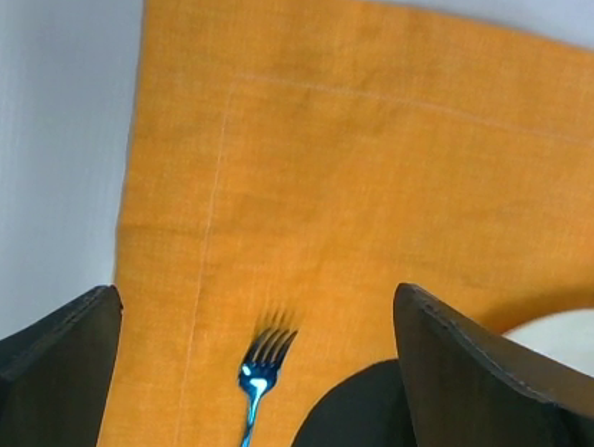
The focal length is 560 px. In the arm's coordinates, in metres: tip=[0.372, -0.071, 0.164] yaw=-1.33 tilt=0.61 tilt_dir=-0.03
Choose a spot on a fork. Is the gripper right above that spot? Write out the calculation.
Fork: at (261, 362)
Going straight down, the gripper lands at: (204, 187)
Error right in the picture ≈ 0.029 m
Error up in the picture ≈ -0.103 m
Picture right, in the arm's axes = (cos(yaw), sin(yaw)) = (cos(-1.33), sin(-1.33)) = (0.238, -0.971)
Picture up, in the arm's axes = (-sin(yaw), cos(yaw)) = (0.971, 0.238)
Move = error right × picture right + error up × picture up = 0.029 × (0.238, -0.971) + (-0.103) × (0.971, 0.238) = (-0.093, -0.053) m
Target = tip + move = (0.372, -0.071) + (-0.093, -0.053) = (0.279, -0.124) m
Length of the move = √((-0.093)² + (-0.053)²) = 0.107 m
Lined up (within 0.02 m)? 0.107 ≥ 0.02, so no
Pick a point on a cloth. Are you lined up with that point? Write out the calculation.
Cloth: at (335, 150)
Going straight down, the gripper lands at: (204, 187)
Error right in the picture ≈ 0.066 m
Error up in the picture ≈ 0.018 m
Picture right, in the arm's axes = (cos(yaw), sin(yaw)) = (cos(-1.33), sin(-1.33)) = (0.238, -0.971)
Picture up, in the arm's axes = (-sin(yaw), cos(yaw)) = (0.971, 0.238)
Move = error right × picture right + error up × picture up = 0.066 × (0.238, -0.971) + 0.018 × (0.971, 0.238) = (0.033, -0.060) m
Target = tip + move = (0.372, -0.071) + (0.033, -0.060) = (0.405, -0.131) m
Length of the move = √(0.033² + (-0.060)²) = 0.068 m
Lined up (within 0.02 m)? 0.068 ≥ 0.02, so no
